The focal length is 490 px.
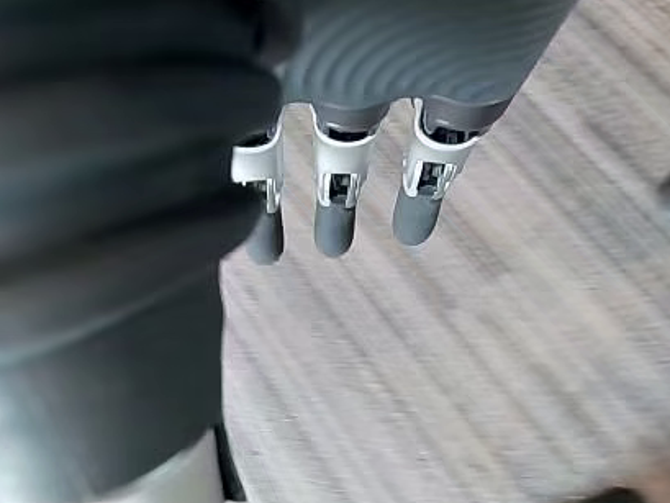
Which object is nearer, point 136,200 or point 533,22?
point 136,200

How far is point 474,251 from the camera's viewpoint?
0.607 meters

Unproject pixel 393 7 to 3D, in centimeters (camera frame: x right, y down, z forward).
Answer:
(0.8, -3.3, 7.2)

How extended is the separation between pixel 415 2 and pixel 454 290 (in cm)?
55.8

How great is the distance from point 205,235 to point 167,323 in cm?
1.2

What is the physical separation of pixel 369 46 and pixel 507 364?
56.3 centimetres

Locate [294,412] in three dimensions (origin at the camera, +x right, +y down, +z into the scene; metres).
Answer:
(-0.055, 0.216, 0.651)

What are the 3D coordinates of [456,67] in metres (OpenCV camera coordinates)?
(0.020, -0.031, 0.089)

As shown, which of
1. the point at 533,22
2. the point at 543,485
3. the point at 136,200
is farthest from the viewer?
the point at 543,485

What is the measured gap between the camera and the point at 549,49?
24.09 inches

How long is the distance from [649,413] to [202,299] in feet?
1.989

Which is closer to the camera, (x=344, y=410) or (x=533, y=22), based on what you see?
(x=533, y=22)

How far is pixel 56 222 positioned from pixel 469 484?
0.623m

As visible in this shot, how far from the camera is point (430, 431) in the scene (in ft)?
1.957

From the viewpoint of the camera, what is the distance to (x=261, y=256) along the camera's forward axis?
17.2cm

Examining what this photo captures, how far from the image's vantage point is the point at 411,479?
59.6cm

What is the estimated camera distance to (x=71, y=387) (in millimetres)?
55

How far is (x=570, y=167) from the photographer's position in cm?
58.9

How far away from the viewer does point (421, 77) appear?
8.9 cm

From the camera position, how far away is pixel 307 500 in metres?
0.630

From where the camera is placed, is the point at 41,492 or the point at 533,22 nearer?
the point at 41,492

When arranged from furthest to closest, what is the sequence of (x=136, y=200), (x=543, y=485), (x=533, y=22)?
(x=543, y=485)
(x=533, y=22)
(x=136, y=200)

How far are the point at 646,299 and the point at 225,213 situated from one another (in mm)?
598
